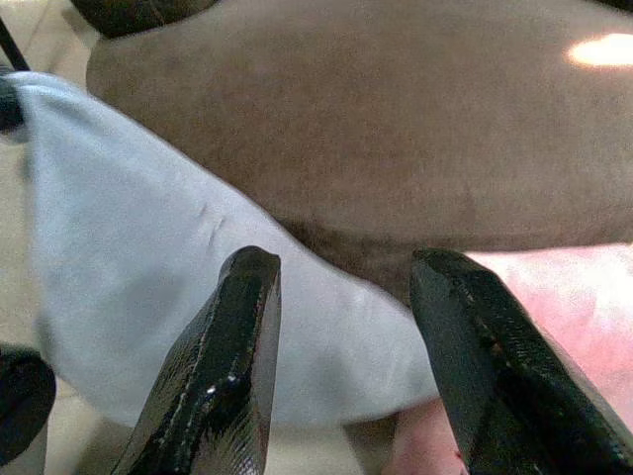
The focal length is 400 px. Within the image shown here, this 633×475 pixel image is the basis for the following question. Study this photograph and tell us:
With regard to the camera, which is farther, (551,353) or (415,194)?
(415,194)

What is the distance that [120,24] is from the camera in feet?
1.421

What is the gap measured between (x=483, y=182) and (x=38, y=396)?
0.411 m

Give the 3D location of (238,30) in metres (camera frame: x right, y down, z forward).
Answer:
(-0.076, -0.204, 0.401)

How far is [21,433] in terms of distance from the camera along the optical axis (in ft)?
1.082

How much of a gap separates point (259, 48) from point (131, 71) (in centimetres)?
13.4

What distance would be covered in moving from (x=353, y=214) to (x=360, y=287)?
0.239ft

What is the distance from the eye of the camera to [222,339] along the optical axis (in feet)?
0.208

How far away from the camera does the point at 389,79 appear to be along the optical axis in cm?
33.5

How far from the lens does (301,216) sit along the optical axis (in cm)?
32.4

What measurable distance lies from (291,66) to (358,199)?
0.141 m

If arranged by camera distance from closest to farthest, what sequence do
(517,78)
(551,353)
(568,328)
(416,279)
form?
1. (551,353)
2. (416,279)
3. (568,328)
4. (517,78)

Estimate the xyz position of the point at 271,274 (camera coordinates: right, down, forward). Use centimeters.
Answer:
(-0.9, 0.9, 8.3)

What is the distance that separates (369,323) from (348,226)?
9.0cm

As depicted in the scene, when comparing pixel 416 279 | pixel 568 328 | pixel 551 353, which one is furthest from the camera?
pixel 568 328

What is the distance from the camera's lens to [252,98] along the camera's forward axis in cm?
34.8

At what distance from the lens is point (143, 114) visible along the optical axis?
362 millimetres

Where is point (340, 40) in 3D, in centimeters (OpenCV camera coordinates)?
(2.4, -17.5, 36.4)

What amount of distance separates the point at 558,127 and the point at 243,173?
26.3 cm

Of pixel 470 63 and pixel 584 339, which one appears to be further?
pixel 470 63

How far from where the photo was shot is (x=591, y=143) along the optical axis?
1.088 ft

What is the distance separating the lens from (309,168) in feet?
1.045

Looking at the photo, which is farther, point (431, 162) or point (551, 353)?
point (431, 162)
